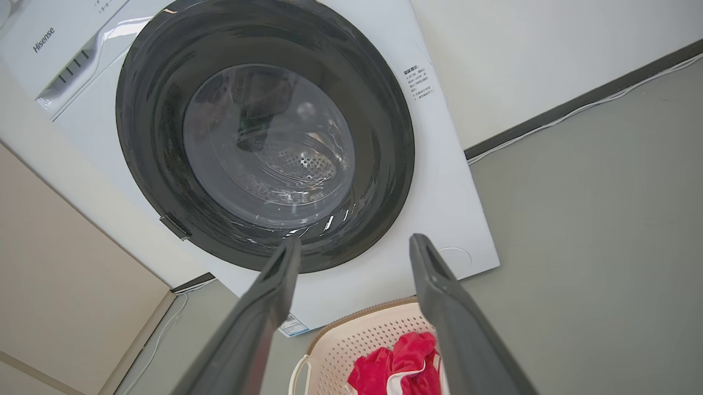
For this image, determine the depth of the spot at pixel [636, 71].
90.0 cm, roughly.

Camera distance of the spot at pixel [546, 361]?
Around 45.6 cm.

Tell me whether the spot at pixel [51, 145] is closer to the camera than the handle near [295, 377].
No

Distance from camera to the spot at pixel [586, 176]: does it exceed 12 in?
Yes

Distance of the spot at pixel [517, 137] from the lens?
About 104.9 cm from the camera.

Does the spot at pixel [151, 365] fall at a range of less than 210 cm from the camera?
Yes

